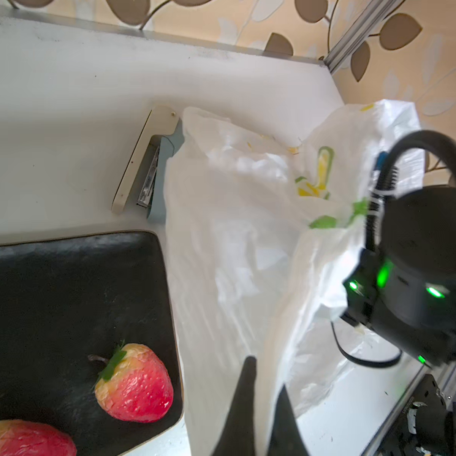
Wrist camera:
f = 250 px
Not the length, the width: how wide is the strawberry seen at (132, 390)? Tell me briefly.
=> 7.0 centimeters wide.
